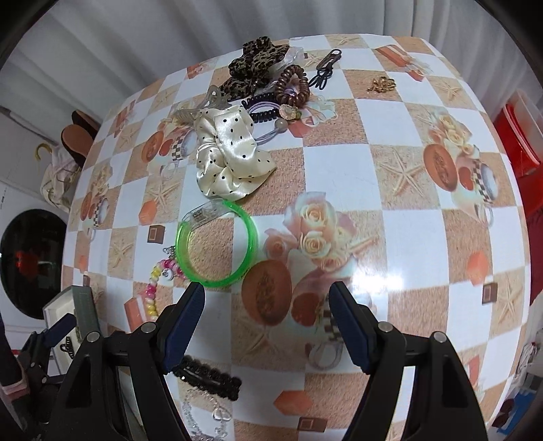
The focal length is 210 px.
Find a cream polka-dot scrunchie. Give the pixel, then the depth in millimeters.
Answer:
(231,153), 141 millimeters

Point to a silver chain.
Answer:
(204, 414)

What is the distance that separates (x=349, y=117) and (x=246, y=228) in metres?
0.153

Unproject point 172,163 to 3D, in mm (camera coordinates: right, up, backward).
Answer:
(-113, 83, -225)

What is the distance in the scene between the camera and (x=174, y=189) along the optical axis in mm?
213

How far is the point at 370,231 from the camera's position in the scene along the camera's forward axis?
0.498 ft

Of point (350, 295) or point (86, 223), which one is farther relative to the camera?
point (86, 223)

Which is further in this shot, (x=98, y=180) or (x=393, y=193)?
(x=98, y=180)

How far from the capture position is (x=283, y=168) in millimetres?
184

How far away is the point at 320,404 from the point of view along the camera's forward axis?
0.419 feet

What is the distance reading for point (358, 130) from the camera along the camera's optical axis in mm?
173

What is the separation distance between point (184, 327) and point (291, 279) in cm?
9.7

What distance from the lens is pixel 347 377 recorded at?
12.9 centimetres

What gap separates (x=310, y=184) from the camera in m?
0.174

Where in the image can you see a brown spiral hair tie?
(292,85)

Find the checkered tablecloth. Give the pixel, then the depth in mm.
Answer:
[390, 190], 154 mm

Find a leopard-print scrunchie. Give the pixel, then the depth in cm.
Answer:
[255, 64], 17.3 cm

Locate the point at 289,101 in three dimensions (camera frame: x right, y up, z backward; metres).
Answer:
(0.025, 0.134, -0.185)

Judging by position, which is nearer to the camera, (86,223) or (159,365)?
(159,365)

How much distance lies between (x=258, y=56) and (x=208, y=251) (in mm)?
219

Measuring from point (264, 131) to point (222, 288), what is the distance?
0.523 feet

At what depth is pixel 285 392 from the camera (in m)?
0.138
